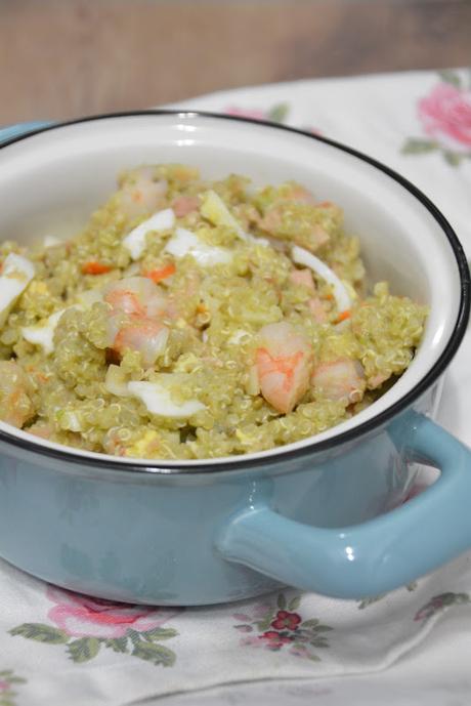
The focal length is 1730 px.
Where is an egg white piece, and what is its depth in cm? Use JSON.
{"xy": [163, 401], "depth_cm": 48.1}
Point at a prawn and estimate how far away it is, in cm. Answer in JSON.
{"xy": [283, 365], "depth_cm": 49.0}
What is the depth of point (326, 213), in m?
0.55
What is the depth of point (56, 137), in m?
0.57
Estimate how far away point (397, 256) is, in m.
0.54
